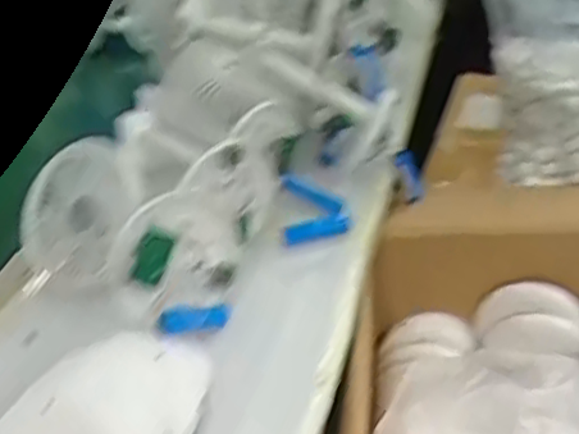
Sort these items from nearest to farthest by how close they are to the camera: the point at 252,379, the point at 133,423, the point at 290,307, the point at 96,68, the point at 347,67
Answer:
the point at 133,423 < the point at 252,379 < the point at 290,307 < the point at 347,67 < the point at 96,68

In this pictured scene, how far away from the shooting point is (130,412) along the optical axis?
1.589 feet

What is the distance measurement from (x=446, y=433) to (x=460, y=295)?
0.19m

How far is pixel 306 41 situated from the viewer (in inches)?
32.14

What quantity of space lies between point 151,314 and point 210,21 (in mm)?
357

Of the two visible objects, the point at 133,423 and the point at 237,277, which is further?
the point at 237,277

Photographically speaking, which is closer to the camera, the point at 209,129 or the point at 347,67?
the point at 209,129

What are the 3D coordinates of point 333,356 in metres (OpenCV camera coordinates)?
(0.033, 0.104, 0.584)

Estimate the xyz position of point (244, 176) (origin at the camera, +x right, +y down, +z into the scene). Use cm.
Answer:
(-4.1, -3.7, 70.2)

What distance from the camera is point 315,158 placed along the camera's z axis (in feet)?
2.96

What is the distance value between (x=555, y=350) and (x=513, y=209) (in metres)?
0.16

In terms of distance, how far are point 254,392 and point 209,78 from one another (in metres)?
0.33

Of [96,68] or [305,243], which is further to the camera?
[96,68]

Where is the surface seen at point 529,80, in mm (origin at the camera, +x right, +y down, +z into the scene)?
(302, -172, 982)

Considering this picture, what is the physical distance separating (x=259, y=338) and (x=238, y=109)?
268 millimetres

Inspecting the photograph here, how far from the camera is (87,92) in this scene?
53.62 inches

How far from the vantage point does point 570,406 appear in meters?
0.74

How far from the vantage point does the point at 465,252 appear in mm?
830

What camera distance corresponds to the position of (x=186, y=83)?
79.4 centimetres

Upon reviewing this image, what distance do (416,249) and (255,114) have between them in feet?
0.73

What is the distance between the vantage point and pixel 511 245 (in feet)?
2.66

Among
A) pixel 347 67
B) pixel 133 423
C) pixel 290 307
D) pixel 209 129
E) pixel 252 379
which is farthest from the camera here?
pixel 347 67

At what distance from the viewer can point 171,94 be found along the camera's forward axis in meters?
0.82
